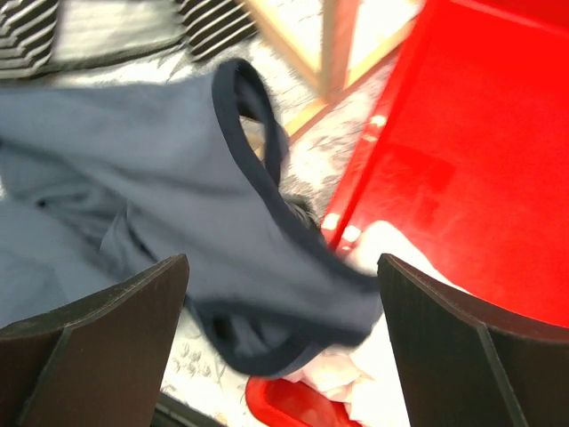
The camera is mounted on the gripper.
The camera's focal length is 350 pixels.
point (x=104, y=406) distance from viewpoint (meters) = 0.08
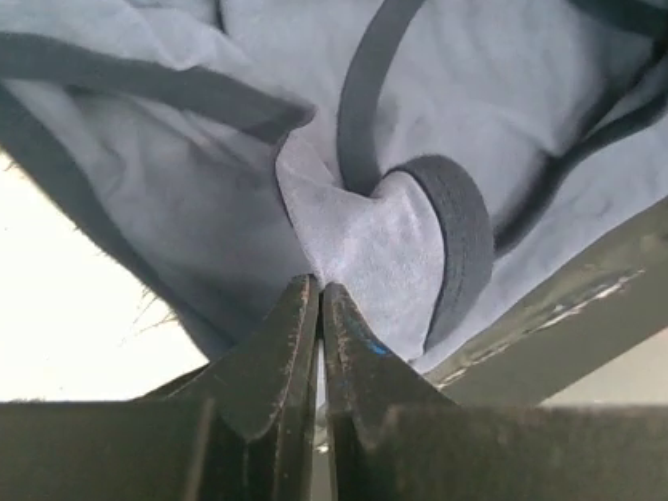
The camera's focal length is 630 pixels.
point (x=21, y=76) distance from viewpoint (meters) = 0.18
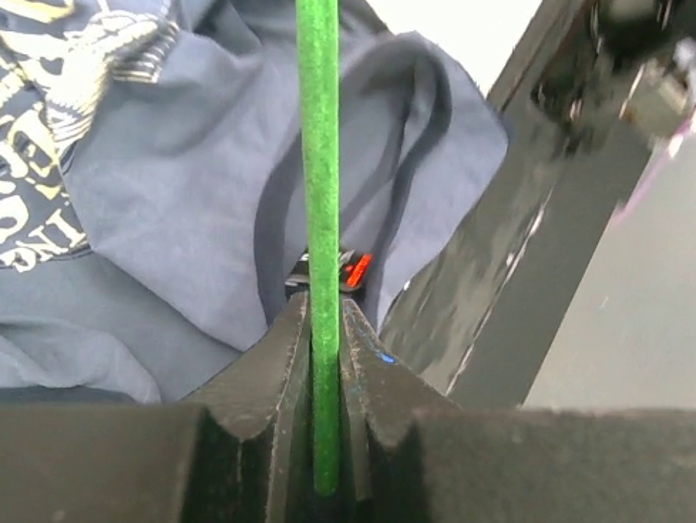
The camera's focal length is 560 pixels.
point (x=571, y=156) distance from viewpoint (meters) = 0.42
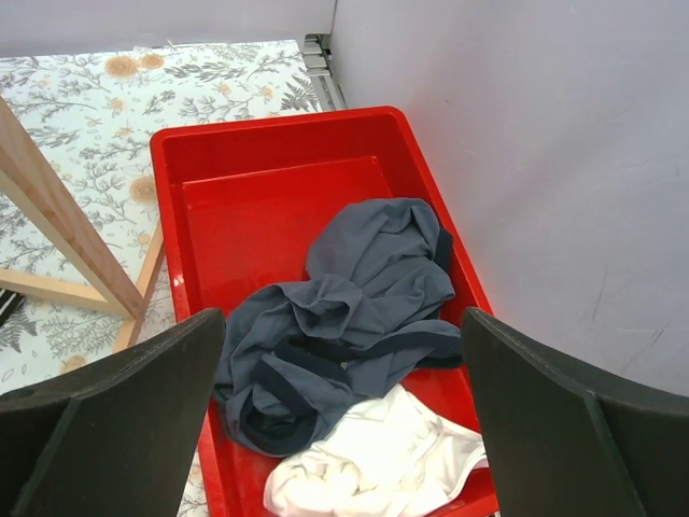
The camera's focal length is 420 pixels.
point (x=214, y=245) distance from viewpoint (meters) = 0.48
